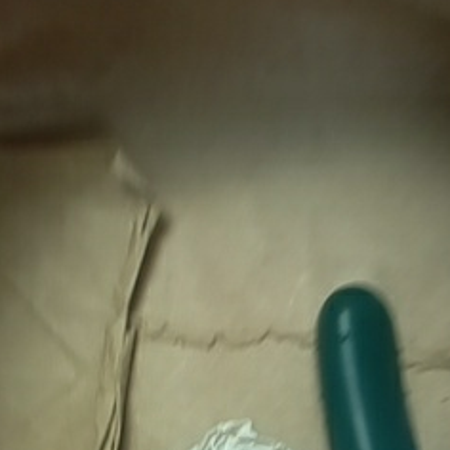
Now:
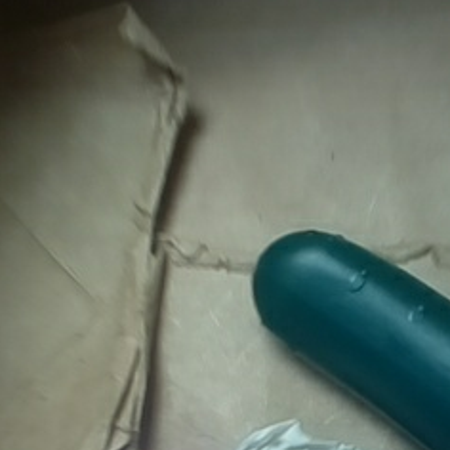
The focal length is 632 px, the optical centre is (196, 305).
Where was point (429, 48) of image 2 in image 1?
[341, 183]
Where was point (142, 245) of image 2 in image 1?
[119, 325]
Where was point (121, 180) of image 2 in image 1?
[103, 269]
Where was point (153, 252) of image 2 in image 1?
[127, 330]
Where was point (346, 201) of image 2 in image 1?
[273, 297]
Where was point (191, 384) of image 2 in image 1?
[153, 430]
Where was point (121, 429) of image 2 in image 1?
out of view
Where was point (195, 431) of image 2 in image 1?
out of view
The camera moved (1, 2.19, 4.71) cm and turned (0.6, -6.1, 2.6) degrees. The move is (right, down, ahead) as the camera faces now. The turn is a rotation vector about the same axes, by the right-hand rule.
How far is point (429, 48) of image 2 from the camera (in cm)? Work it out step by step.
In image 1: (341, 183)
Lens distortion: too large to triangulate
Depth by eye ≈ 14.6 cm
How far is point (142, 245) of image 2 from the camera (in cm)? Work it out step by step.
In image 1: (119, 325)
Lens distortion: small
Without the rotation = (119, 325) rotated by (-0.6, 6.1, -2.6) degrees = (188, 333)
Shift in y = 333 − 245 = 88 px
Pixels from centre = 333 − 305 = 28 px
Depth = (focal length × move down − pixels from centre × move ahead) ÷ shift = (632 × 2.19 − 28 × 4.71) ÷ 88 = (1384.08 − 131.88) ÷ 88 = 1252.2 ÷ 88 = 14.2 cm
